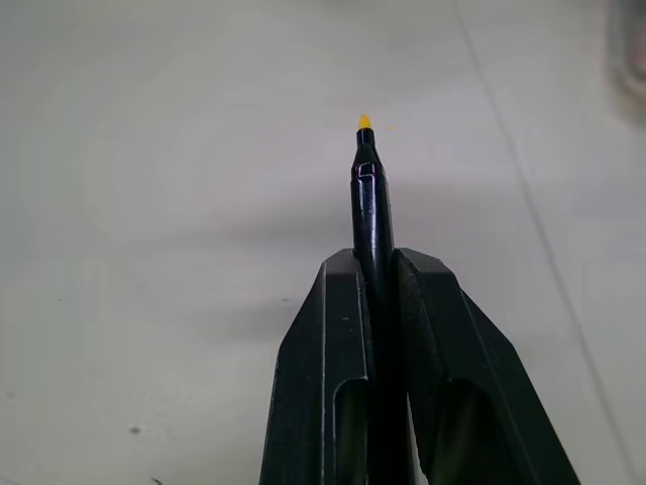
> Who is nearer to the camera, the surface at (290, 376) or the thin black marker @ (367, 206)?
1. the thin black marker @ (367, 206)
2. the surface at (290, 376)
2. the surface at (290, 376)
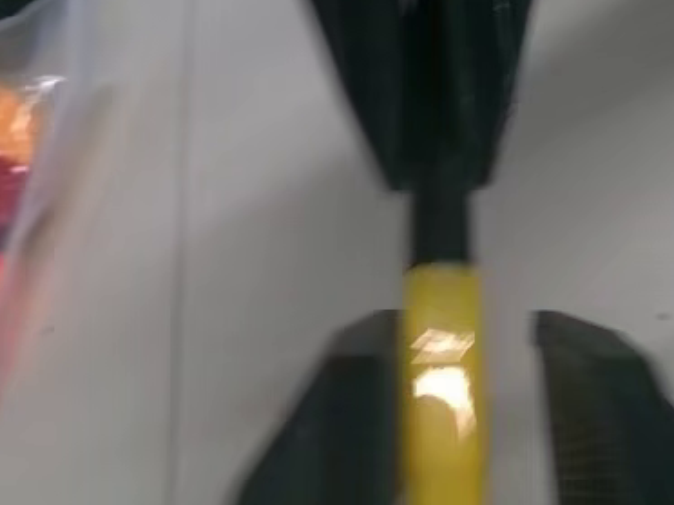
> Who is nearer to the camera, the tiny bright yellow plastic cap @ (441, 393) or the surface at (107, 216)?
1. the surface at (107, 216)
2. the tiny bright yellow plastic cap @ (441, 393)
2. the tiny bright yellow plastic cap @ (441, 393)
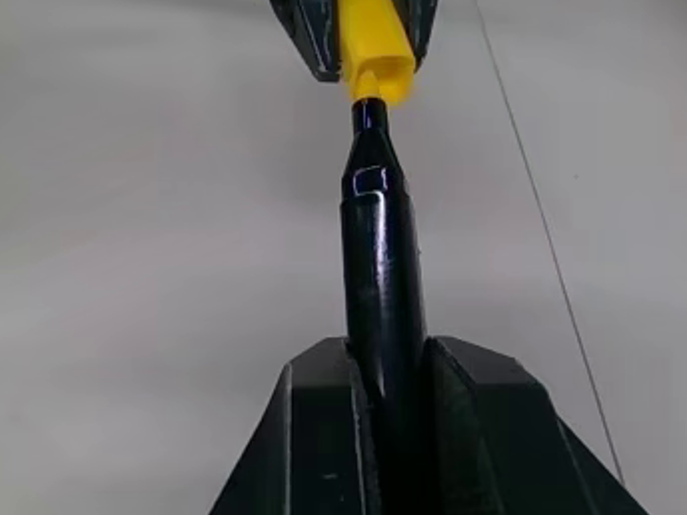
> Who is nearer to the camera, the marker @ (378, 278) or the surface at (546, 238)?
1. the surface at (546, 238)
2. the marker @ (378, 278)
2. the marker @ (378, 278)
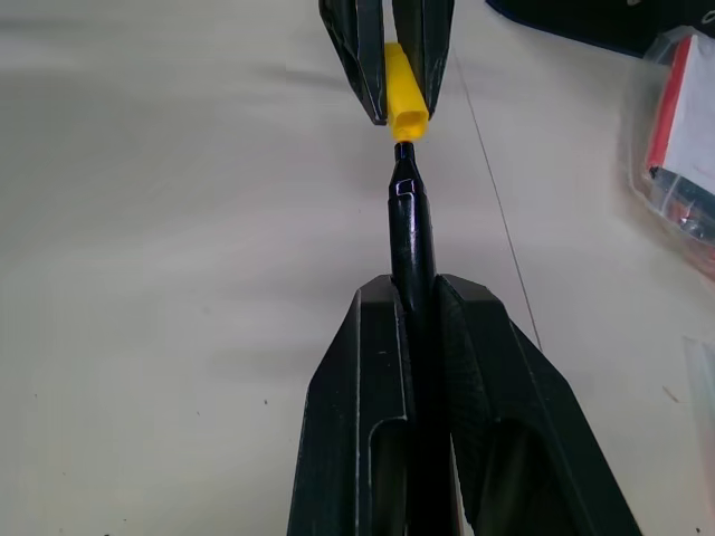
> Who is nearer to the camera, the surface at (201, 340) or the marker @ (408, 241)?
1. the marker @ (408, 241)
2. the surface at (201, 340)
1. the marker @ (408, 241)
